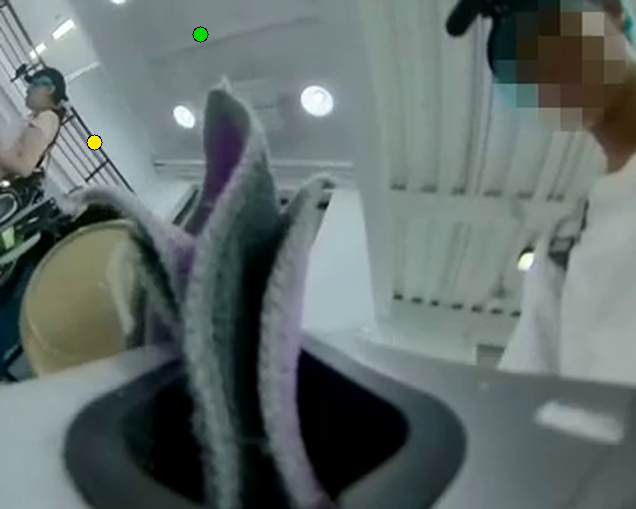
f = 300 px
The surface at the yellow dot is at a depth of 4.77 meters.
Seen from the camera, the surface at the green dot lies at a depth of 4.34 meters.
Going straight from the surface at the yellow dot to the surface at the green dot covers 3.16 meters.
